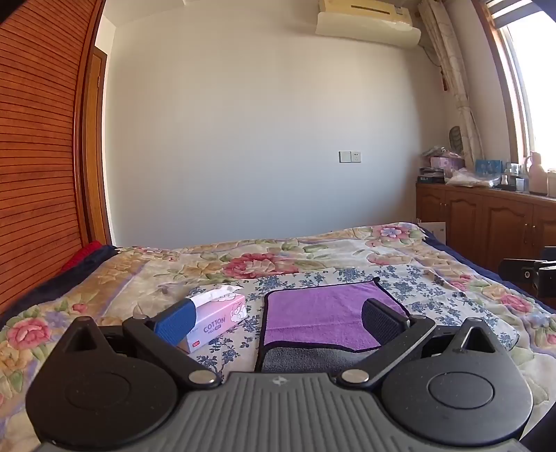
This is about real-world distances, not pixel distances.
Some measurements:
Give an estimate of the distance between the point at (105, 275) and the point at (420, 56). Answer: Around 2.68 m.
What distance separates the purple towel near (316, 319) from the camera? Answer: Around 0.49 m.
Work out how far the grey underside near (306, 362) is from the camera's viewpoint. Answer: Around 0.33 m.
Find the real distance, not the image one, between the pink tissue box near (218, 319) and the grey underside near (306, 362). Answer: Around 0.19 m.
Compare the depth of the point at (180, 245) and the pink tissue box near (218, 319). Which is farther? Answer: The point at (180, 245).
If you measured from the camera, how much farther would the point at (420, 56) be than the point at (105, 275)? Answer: Around 0.90 m.
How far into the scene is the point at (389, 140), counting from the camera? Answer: Around 1.80 m.
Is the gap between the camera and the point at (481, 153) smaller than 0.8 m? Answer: No.
